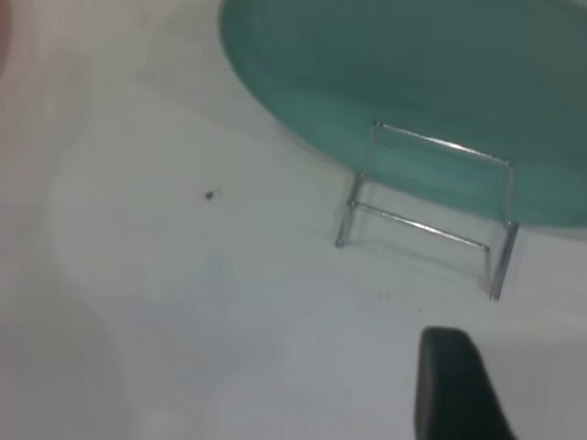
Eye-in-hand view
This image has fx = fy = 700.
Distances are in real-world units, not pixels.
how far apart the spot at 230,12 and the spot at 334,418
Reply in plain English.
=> It comes to 212 millimeters.
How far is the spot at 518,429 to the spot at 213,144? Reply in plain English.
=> Somewhere around 225 millimeters.
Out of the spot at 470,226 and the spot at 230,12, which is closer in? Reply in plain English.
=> Looks like the spot at 230,12.
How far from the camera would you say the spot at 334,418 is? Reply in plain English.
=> Maybe 369 millimeters.
